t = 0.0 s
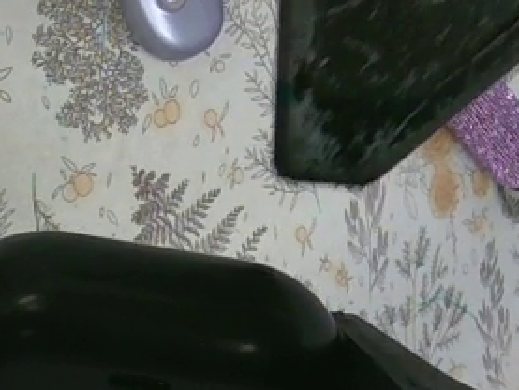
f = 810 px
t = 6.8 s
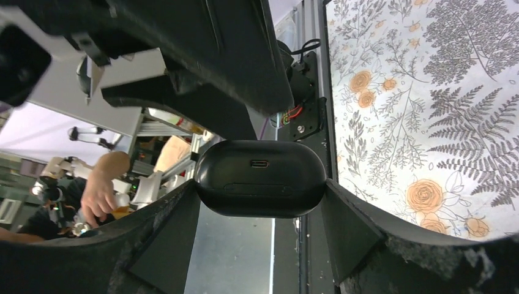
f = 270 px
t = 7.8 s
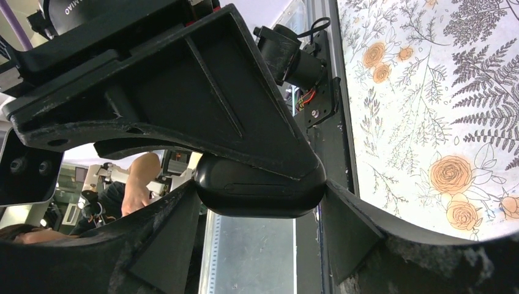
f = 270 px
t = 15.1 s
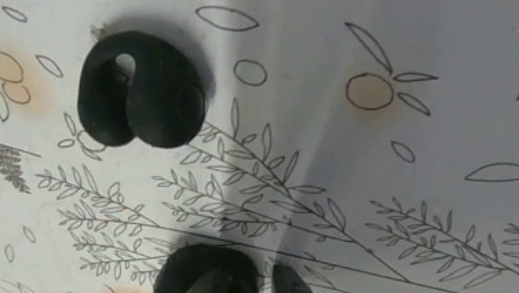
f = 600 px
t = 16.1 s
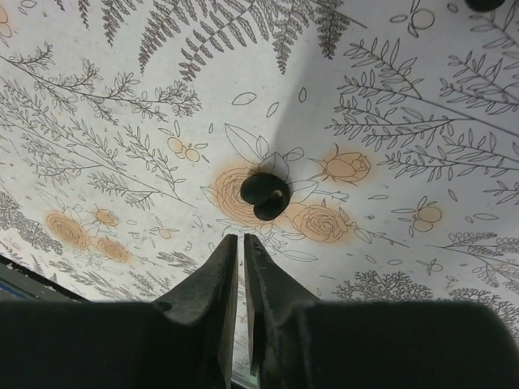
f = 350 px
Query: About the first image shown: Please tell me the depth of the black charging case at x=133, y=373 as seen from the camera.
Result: 11.7 centimeters
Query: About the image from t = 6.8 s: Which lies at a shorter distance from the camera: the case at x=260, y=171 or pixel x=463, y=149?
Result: the case at x=260, y=171
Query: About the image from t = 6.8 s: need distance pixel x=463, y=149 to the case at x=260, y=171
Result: 27.6 centimeters
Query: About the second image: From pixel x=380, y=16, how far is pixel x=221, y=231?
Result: 53.1 centimeters
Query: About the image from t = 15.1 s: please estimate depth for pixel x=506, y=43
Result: 9.7 centimeters
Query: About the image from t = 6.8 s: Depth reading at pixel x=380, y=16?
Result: 45.4 centimeters
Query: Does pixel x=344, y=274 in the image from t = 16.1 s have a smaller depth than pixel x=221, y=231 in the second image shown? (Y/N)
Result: Y
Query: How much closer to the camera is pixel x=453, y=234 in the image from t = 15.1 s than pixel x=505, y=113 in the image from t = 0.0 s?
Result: 38.3 centimeters
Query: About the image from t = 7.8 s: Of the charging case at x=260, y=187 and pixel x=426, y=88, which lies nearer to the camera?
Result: the charging case at x=260, y=187
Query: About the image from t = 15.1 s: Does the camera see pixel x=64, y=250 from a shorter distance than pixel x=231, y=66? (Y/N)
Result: N
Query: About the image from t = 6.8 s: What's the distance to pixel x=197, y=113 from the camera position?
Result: 20.0 centimeters
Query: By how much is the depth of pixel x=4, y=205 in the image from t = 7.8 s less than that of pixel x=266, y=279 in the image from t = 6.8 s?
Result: 31.2 centimeters
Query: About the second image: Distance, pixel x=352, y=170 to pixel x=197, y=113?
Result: 27.1 centimeters
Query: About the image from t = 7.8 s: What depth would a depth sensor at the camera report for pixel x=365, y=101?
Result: 38.9 centimeters
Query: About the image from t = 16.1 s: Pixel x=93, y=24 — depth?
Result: 15.3 centimeters
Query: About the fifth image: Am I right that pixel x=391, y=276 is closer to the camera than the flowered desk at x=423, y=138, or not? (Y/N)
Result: N
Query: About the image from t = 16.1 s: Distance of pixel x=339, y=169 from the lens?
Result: 16.4 centimeters
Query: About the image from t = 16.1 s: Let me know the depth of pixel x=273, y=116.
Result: 15.6 centimeters
